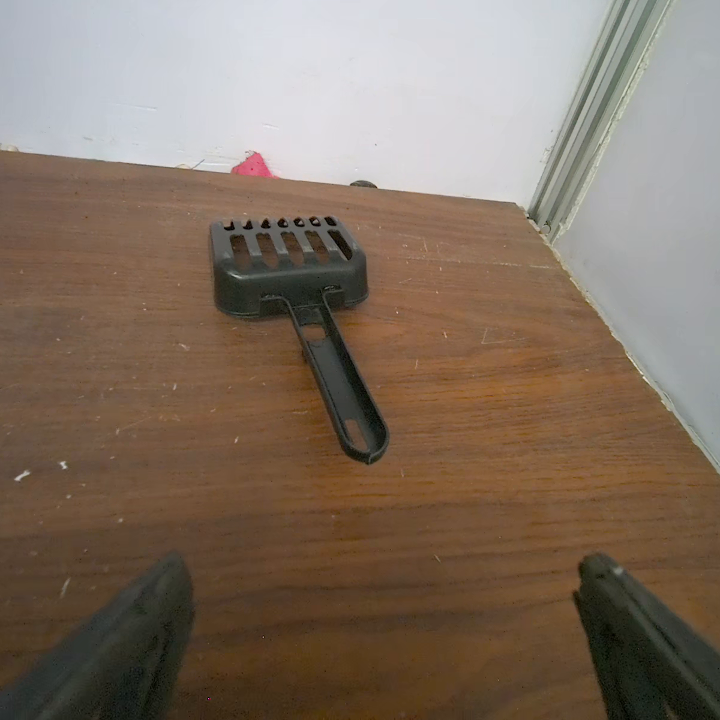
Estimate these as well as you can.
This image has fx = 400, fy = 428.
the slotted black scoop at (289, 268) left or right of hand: Left.
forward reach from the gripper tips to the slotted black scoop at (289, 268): 18 cm.
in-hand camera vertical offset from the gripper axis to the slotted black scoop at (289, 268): Up 2 cm.
